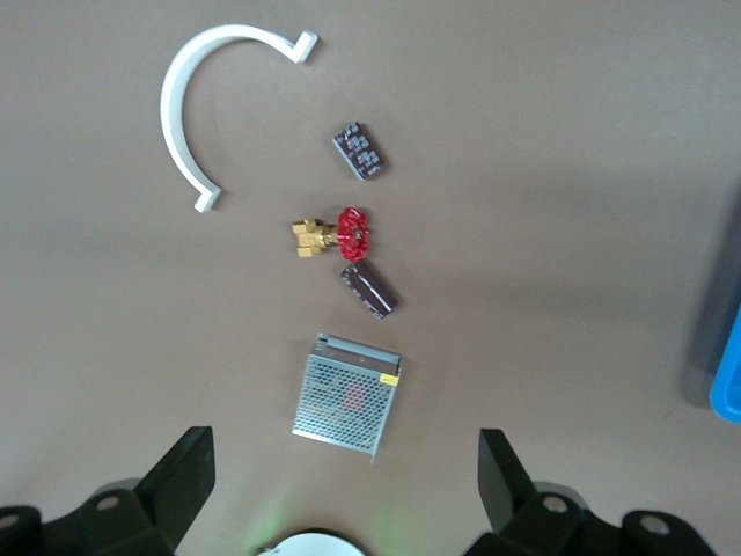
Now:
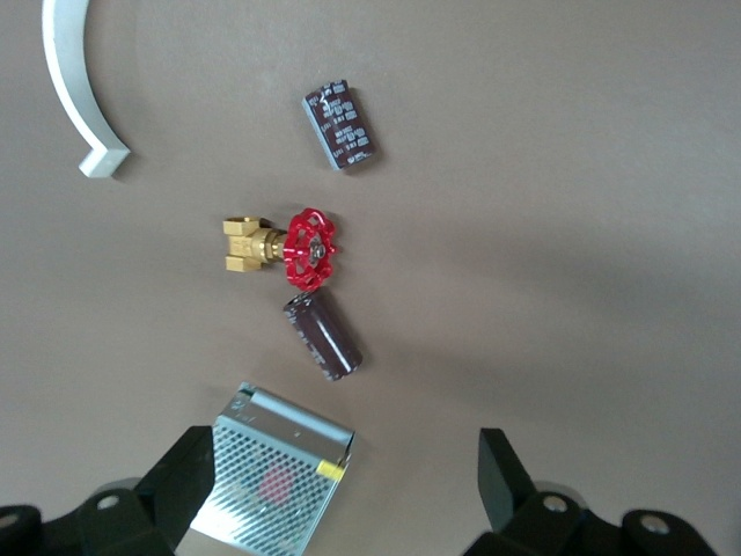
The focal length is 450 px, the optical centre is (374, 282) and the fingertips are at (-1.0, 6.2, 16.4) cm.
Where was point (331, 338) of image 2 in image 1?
[375, 290]
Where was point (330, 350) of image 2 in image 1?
[375, 299]
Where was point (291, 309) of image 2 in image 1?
[346, 275]
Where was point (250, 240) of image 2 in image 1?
[312, 234]
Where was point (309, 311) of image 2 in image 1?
[357, 275]
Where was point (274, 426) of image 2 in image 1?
[346, 357]
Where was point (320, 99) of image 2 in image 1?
[344, 137]
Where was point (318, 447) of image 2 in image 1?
[378, 366]
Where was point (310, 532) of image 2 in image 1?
[380, 431]
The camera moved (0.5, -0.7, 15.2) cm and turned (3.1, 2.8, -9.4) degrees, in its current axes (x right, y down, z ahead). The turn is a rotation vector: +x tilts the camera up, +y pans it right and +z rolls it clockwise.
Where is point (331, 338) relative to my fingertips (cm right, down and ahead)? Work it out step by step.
In image 1: (375, 290)
Lens distortion: small
Corrected for the turn = (375, 290) rotated by (-3.1, -2.8, 9.4) degrees = (350, 313)
Parallax in y = 313 - 338 = -25 px
Pixels from centre = 313 - 282 = 31 px
Depth = (focal length * move down - pixels from centre * move ahead) / parallax = (450 * (-0.7) - 31 * 15.2) / (-25) = (-315 - 471.2) / (-25) = -786.2 / (-25) = 31.4 cm
Right of the camera = (x - centre x) * depth / focal length = (331 - 374) * 31.4 / 450 = -3.0 cm
Down from the camera = (y - centre y) * depth / focal length = (338 - 282) * 31.4 / 450 = 3.9 cm
From the fingertips = (right, down, depth) - fingertips = (-3.0, 3.9, 31.4) - (-1.0, 6.2, 16.4) = (-2.0, -2.3, 15.0) cm
Would closing now pinch that exact spot? no
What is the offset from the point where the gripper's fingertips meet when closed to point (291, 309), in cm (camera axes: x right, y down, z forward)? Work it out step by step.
In image 1: (346, 275)
Lens distortion: small
Corrected for the turn = (346, 275) rotated by (-3.1, -2.8, 9.4) degrees = (323, 293)
Parallax in x = 323 - 291 = 32 px
Pixels from centre = 323 - 374 = -51 px
Depth = (focal length * move right - pixels from centre * move ahead) / parallax = (450 * 0.5 - (-51) * 15.2) / 32 = (225 - (-775.2)) / 32 = 1000.2 / 32 = 31.3 cm
Right of the camera = (x - centre x) * depth / focal length = (291 - 374) * 31.3 / 450 = -5.8 cm
Down from the camera = (y - centre y) * depth / focal length = (309 - 282) * 31.3 / 450 = 1.9 cm
From the fingertips = (right, down, depth) - fingertips = (-5.8, 1.9, 31.3) - (-1.0, 6.2, 16.4) = (-4.8, -4.3, 14.9) cm
Would closing now pinch that exact spot? no
